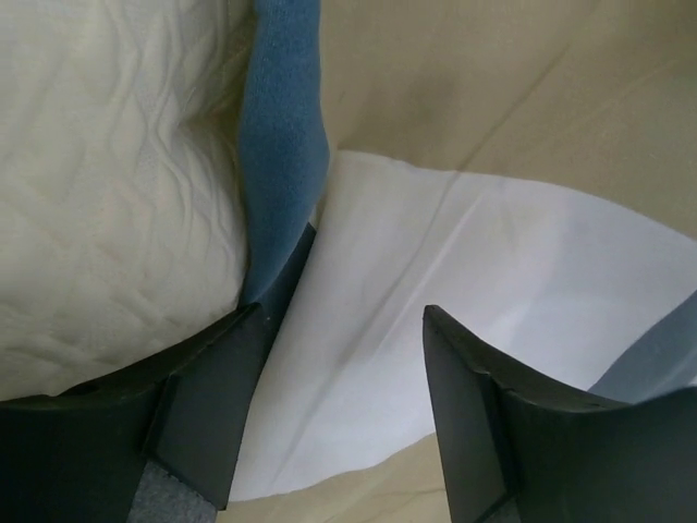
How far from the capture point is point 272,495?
0.176m

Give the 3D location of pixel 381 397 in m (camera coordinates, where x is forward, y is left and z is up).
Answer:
(0.179, -0.010, -0.058)

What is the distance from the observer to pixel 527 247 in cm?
18.5

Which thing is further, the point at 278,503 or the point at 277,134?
the point at 278,503

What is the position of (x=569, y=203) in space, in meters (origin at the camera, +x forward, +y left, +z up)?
(0.185, -0.092, 0.024)

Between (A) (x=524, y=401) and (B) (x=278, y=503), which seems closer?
(A) (x=524, y=401)

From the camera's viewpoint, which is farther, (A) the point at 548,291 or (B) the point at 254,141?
(A) the point at 548,291

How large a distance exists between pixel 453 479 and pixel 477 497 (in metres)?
0.022

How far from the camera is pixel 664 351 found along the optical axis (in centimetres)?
21.7

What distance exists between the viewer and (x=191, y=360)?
9.2 cm

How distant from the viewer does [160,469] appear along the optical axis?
0.245ft

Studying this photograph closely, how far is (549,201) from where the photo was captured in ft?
0.595

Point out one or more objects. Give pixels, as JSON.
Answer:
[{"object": "quilted pillow", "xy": [109, 196]}]

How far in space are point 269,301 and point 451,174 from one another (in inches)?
3.32

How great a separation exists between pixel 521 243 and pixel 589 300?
54mm

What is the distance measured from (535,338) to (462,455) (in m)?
0.125

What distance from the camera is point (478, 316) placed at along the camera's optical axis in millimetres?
186

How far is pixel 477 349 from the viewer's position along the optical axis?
0.331 feet
